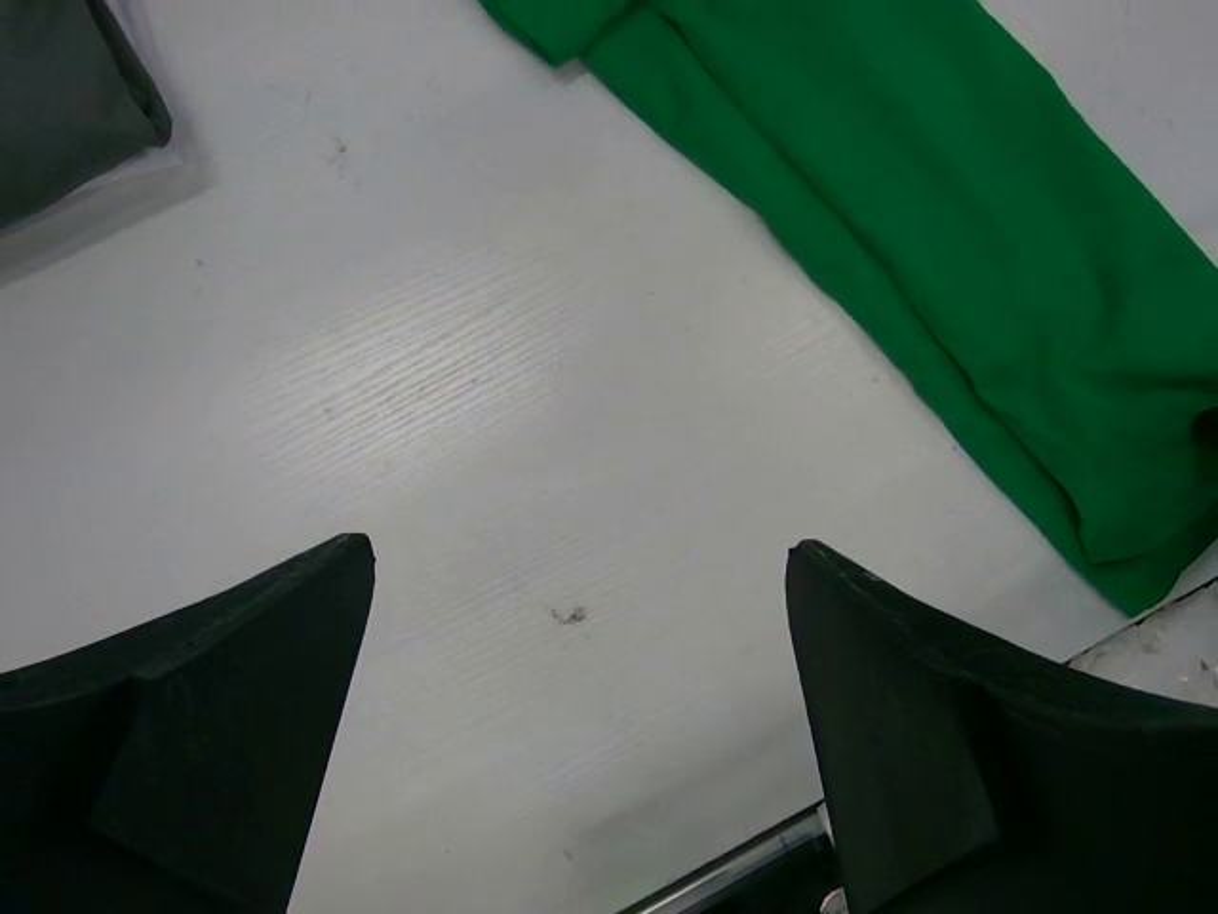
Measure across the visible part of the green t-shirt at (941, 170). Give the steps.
Actual span: about 16.8 cm
Edge pixels: (828, 291), (1039, 67)
Span in pixels = sqrt((1039 - 828)^2 + (291 - 67)^2) = 308 px
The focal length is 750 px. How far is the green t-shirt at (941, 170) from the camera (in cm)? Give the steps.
Distance = focal length * actual span / span in pixels = 750 * 16.8 / 308 = 40.9 cm
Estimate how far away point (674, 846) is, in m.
0.365
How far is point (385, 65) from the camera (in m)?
0.396
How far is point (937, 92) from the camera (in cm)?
38.8
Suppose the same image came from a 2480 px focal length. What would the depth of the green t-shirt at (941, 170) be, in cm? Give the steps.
Distance = focal length * actual span / span in pixels = 2480 * 16.8 / 308 = 135.3 cm
